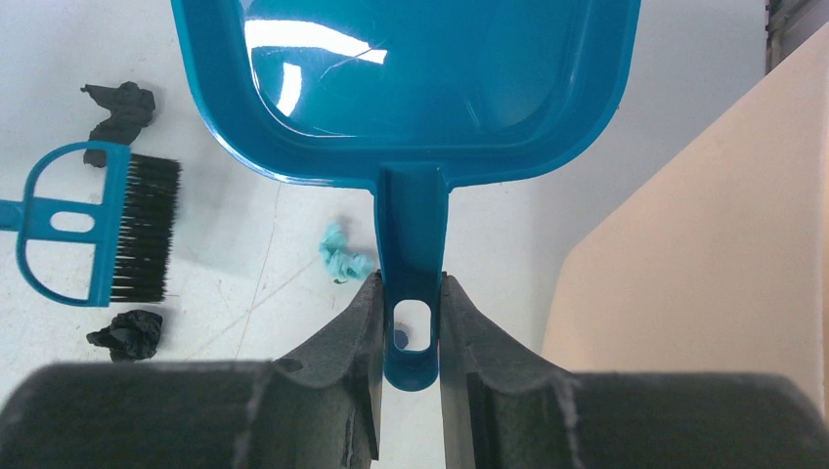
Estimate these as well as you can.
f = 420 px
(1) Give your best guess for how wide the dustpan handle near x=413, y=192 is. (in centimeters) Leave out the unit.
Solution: 1.8
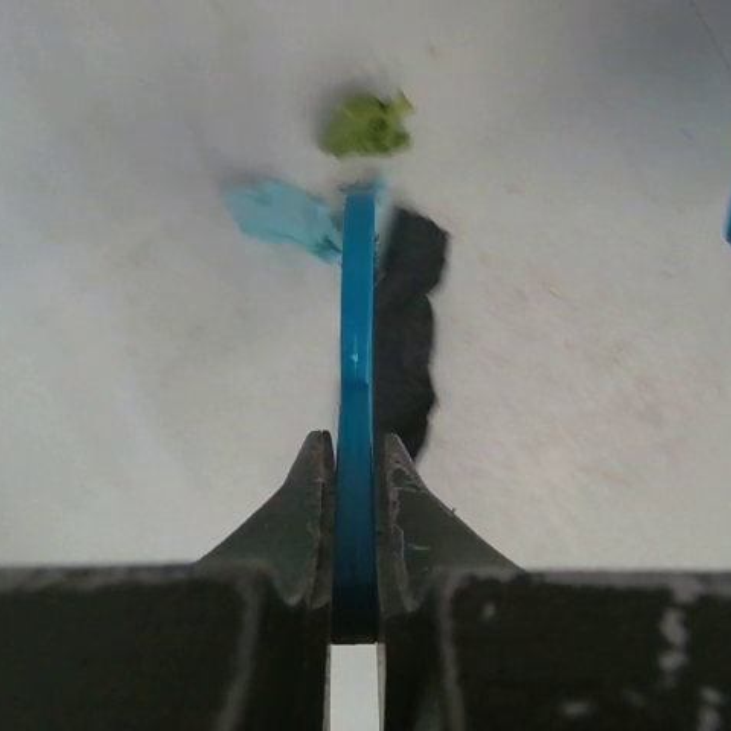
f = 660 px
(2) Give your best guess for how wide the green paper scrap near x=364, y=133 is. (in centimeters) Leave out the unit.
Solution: 3.7
